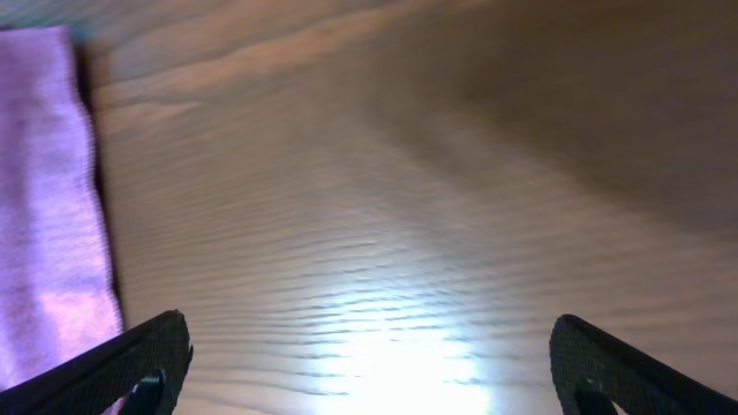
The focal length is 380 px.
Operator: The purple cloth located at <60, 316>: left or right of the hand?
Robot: left
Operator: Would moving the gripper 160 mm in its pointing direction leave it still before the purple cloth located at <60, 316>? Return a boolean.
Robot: false
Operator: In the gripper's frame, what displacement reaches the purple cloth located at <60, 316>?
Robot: left by 210 mm / down by 103 mm / forward by 126 mm
